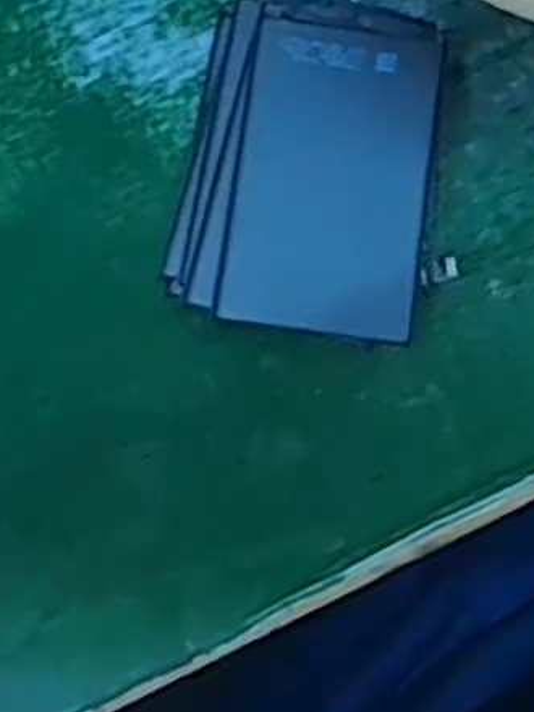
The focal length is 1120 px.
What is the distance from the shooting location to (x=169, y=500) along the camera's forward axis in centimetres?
28.8

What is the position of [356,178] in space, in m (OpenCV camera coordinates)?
(0.022, -0.043, 0.270)

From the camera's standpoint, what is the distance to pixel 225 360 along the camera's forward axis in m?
0.29

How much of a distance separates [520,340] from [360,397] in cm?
4.4

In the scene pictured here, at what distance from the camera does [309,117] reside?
27.0 cm

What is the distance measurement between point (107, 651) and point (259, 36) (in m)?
0.15

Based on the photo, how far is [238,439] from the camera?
0.29 metres

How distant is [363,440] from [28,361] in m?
0.09

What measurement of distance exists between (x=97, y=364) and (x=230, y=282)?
1.75 inches

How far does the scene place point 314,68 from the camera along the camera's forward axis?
26.9 centimetres

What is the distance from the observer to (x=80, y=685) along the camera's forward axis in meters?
0.29

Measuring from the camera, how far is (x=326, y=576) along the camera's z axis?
0.29 metres

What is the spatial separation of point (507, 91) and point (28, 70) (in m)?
0.13

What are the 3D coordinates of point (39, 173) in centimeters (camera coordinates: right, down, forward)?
(-6.0, -4.8, 29.5)

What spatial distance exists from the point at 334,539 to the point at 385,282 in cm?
6.6

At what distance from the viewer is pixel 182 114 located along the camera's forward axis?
29.5cm

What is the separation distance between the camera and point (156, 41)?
0.972 feet

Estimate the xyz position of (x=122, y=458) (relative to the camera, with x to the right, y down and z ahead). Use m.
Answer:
(-0.036, 0.025, 0.289)
